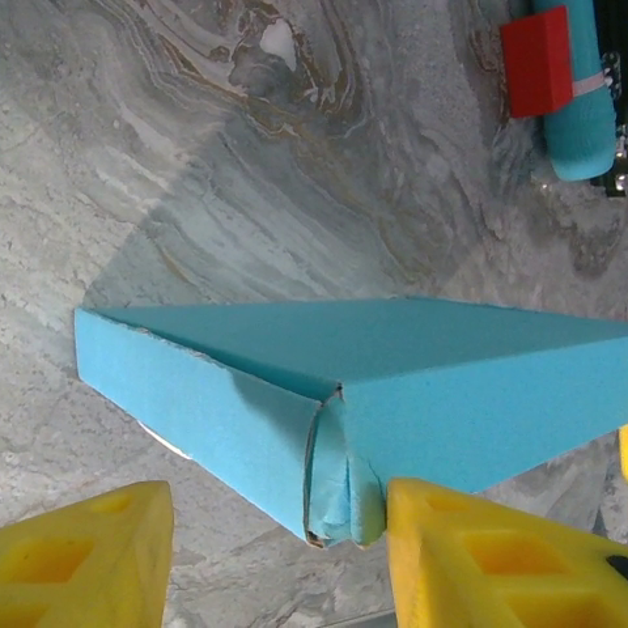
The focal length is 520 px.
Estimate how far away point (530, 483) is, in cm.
46.3
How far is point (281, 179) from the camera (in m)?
0.241
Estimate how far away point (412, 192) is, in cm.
30.2
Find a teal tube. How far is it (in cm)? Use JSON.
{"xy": [581, 130], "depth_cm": 35.1}
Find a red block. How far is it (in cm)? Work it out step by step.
Location: (535, 42)
Edges: (506, 66), (569, 58)
Span in the image = sqrt((569 - 506)^2 + (66 - 58)^2) = 64 px
Actual span ≈ 3.9 cm
Distance from the camera = focal length * actual span / span in the image = 520 * 3.9 / 64 = 31.7 cm
